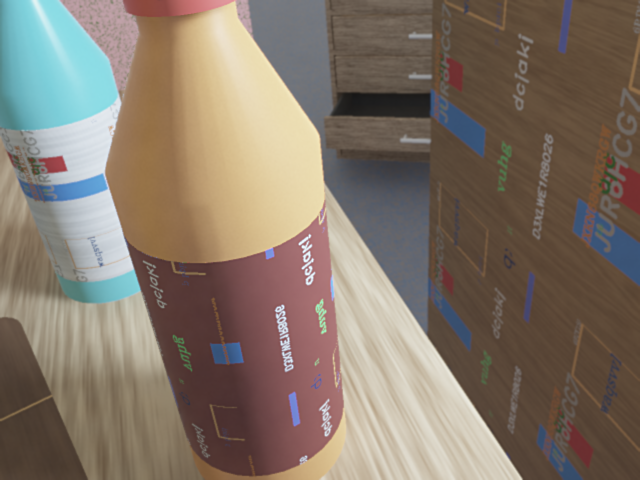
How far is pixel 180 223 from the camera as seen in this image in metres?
0.163

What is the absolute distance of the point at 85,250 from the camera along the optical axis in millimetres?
317

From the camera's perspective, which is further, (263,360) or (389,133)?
(389,133)

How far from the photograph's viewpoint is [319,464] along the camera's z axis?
23.2 cm

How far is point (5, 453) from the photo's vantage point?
0.258 m

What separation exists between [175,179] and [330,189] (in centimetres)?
172.8

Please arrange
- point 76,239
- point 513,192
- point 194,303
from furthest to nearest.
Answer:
point 513,192
point 76,239
point 194,303

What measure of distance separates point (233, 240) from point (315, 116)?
2228 millimetres

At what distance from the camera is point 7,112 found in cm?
27.7

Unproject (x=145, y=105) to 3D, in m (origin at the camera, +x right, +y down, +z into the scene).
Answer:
(-0.044, -0.034, 0.159)

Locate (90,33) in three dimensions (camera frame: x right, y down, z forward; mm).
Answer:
(-213, -191, 580)

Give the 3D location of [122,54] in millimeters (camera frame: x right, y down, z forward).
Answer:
(-189, -177, 598)

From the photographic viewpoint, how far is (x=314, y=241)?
186 millimetres

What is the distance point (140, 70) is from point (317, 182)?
57 mm

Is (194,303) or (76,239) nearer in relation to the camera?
(194,303)

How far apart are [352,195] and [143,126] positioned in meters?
1.688

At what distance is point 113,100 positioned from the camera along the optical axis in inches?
11.78

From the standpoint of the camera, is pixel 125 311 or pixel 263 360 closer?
pixel 263 360

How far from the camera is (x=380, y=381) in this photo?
27.4 centimetres

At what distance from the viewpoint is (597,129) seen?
1.547ft

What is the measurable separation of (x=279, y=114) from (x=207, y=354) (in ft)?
0.247

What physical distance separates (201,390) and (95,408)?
3.89 inches

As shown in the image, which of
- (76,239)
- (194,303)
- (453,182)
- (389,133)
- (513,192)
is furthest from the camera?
(389,133)
